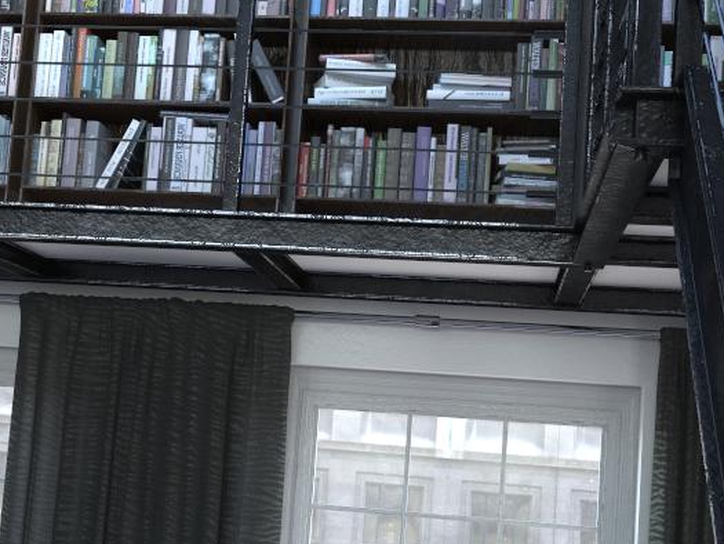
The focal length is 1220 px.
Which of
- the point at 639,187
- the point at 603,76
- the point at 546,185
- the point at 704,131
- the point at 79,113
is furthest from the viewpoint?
the point at 79,113

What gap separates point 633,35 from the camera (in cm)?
199

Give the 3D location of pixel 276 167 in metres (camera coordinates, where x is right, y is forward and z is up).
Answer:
(-0.27, 3.87, 0.33)

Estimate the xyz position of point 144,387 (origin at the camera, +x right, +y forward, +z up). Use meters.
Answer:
(-0.71, 3.96, -0.38)

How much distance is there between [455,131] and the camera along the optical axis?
382cm

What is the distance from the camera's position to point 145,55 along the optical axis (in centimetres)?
398

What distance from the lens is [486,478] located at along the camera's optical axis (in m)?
4.06

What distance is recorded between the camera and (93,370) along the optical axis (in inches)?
158

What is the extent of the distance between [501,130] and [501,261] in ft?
3.35

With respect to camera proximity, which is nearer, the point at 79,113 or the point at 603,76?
the point at 603,76

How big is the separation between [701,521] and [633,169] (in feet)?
6.50

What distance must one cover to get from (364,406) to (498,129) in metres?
1.01

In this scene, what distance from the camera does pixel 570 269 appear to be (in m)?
3.21

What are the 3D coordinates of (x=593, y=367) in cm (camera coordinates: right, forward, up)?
(74, 394, -31)

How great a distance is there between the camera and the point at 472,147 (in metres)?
3.81

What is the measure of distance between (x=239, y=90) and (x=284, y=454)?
4.25 feet

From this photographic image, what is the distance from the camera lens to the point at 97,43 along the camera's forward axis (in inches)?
158

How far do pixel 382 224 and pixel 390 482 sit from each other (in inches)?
50.2

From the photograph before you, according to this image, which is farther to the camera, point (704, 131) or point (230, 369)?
point (230, 369)

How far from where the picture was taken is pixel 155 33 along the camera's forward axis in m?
4.14

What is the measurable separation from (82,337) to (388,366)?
1.02 meters

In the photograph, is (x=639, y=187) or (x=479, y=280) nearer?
(x=639, y=187)

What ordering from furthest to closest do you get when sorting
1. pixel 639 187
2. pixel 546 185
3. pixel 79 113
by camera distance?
pixel 79 113 → pixel 546 185 → pixel 639 187
